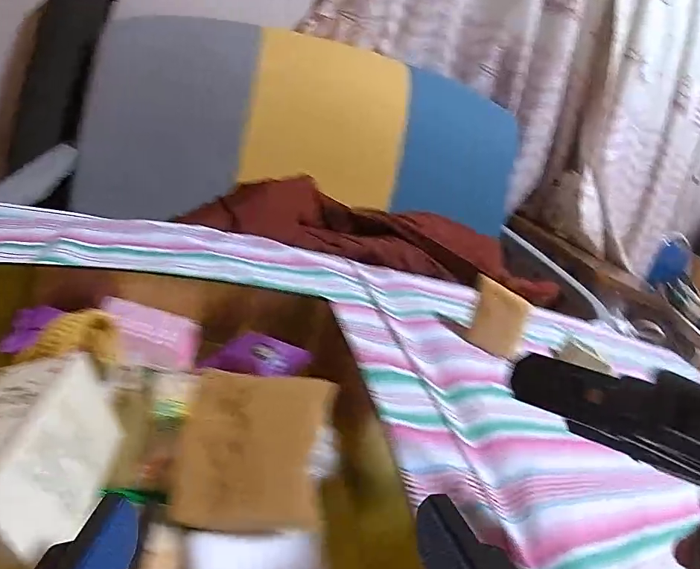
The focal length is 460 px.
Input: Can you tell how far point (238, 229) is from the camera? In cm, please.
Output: ~63.5 centimeters.
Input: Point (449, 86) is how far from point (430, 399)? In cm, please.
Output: ~107.7 centimeters.
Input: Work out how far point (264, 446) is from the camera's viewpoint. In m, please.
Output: ~0.172 meters.
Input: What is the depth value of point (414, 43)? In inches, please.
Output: ~48.4 inches.
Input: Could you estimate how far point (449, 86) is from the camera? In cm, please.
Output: ~117.6 centimeters.
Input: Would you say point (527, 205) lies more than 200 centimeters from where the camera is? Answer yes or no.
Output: No.
